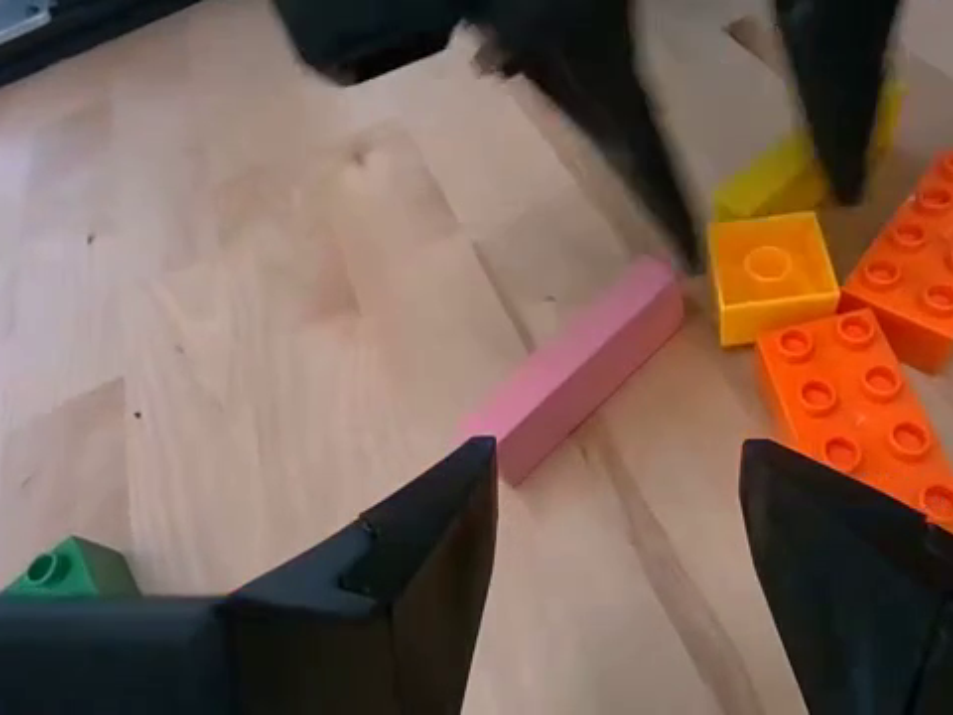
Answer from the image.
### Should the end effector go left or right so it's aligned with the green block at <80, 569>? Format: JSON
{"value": "left"}

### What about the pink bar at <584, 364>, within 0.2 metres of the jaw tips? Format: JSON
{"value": true}

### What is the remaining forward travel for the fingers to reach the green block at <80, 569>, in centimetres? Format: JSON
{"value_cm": 5.1}

